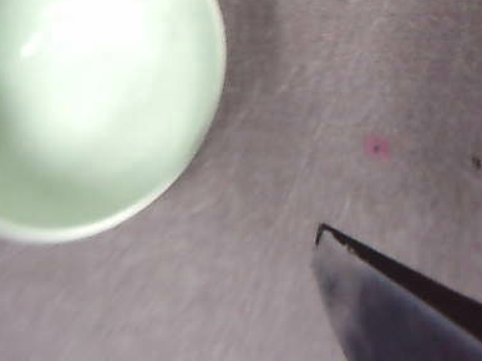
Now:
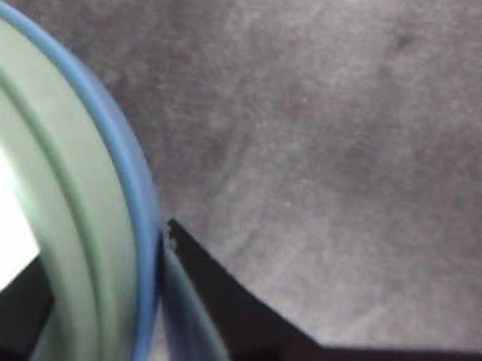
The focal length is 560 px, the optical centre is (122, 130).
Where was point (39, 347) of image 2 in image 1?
on the gripper
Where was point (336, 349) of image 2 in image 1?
on the gripper
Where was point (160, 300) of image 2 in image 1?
on the gripper
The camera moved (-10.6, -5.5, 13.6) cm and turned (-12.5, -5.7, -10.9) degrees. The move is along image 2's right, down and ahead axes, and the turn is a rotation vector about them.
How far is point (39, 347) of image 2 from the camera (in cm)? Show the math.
Same point in image 1: it moves with the camera, so can't triangulate
Depth by eye ≈ 8.9 cm
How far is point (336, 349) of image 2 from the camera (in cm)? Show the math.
Same point in image 1: it moves with the camera, so can't triangulate
Depth by eye ≈ 5.9 cm
